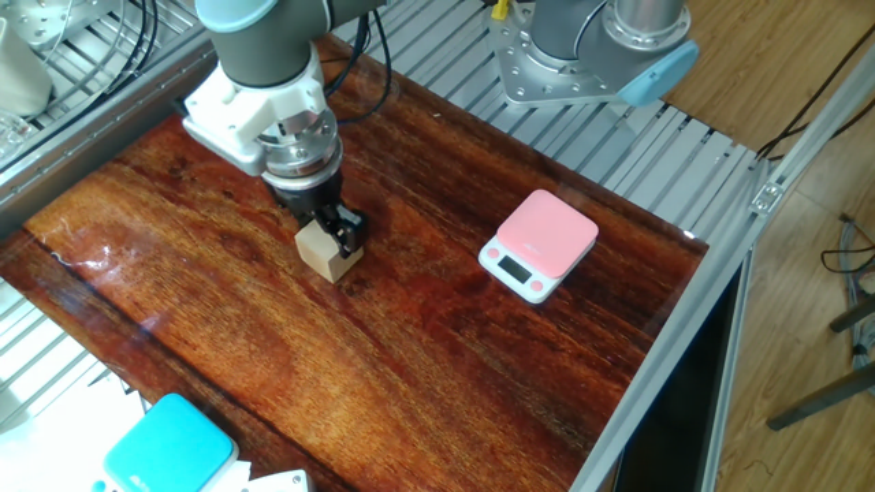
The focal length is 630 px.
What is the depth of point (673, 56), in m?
0.84
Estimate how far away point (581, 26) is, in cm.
90.4
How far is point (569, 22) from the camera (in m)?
0.92
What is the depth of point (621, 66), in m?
0.87
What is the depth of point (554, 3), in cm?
91.8
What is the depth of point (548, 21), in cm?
94.7
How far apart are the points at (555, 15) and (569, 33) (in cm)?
3.5
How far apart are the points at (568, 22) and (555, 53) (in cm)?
7.2
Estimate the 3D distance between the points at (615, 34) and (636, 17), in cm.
4.5
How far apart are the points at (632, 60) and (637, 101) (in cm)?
6.4
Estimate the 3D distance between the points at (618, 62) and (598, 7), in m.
0.09
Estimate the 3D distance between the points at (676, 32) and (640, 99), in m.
0.10
